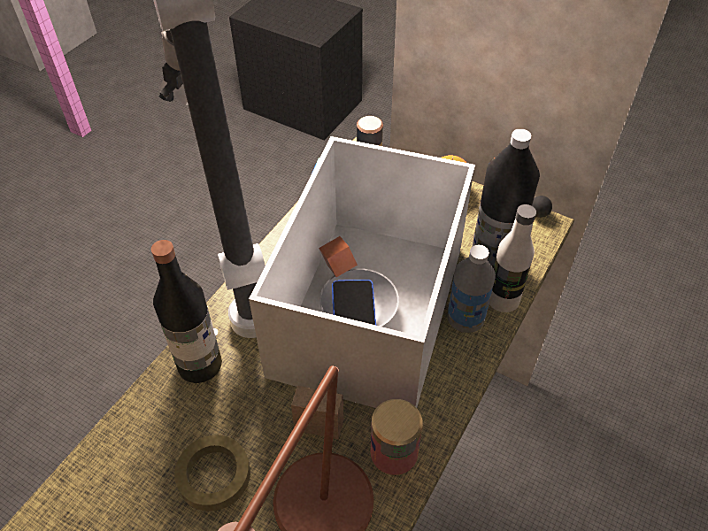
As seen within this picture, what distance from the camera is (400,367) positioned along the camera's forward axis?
1.02m

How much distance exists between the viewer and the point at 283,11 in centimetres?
283.2

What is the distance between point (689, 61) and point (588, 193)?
2276 mm

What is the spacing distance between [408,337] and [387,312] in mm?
281

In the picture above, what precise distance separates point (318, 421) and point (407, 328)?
0.26m

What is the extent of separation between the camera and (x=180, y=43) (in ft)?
2.90

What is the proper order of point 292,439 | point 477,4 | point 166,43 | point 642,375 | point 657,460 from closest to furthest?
point 292,439
point 166,43
point 477,4
point 657,460
point 642,375

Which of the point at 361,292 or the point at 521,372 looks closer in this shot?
the point at 361,292

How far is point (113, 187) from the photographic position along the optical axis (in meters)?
2.85

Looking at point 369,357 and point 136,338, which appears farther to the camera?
point 136,338

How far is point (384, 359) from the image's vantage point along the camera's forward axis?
3.343 ft

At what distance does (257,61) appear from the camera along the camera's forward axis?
290.4cm

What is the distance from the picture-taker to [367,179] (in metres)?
1.28

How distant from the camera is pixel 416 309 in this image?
1.26 metres

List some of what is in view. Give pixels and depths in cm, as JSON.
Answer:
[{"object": "bottle", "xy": [471, 291], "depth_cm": 114.4}, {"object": "block", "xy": [338, 256], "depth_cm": 124.2}]

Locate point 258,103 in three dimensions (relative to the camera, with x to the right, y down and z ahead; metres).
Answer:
(-0.423, -0.717, 3.085)

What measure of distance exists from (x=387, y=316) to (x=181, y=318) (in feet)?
1.23

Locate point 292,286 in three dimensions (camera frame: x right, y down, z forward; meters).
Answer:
(-0.105, 0.035, 1.184)
